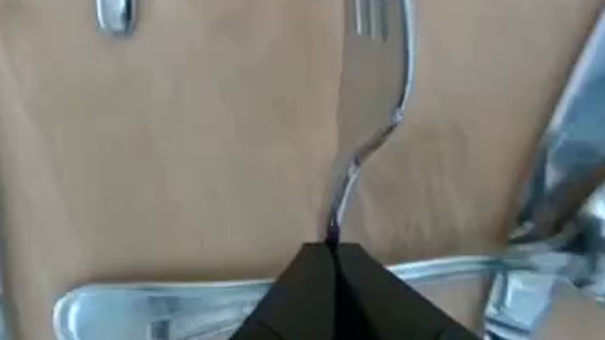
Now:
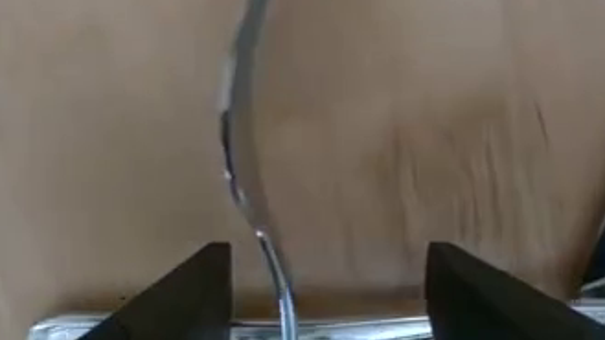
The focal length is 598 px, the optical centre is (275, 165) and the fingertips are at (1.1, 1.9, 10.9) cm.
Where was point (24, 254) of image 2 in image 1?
[64, 245]
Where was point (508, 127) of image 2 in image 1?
[440, 141]
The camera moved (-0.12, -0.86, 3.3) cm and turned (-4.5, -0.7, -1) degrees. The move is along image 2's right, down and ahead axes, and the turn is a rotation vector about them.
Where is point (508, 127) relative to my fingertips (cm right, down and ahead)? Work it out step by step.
Same point in image 1: (440, 141)
Lens distortion: small
Without the rotation = (440, 141) rotated by (4.5, 0.7, 1) degrees = (450, 97)
Shift in x = 450 - 508 = -58 px
Pixels from centre = 450 - 275 = 175 px
Depth = (focal length × move right - pixels from centre × move ahead) / shift = (598 × (-0.12) - 175 × 3.3) / (-58) = (-71.76 - 577.5) / (-58) = -649.26 / (-58) = 11.2 cm
Right of the camera = (x - centre x) × depth / focal length = (508 - 275) × 11.2 / 598 = 4.4 cm
Down from the camera = (y - centre y) × depth / focal length = (127 - 165) × 11.2 / 598 = -0.7 cm
Offset = (right, down, depth) - fingertips = (4.4, -0.7, 11.2) - (1.1, 1.9, 10.9) = (3.3, -2.6, 0.3) cm
If I closed now, would that point be between the fingertips? no
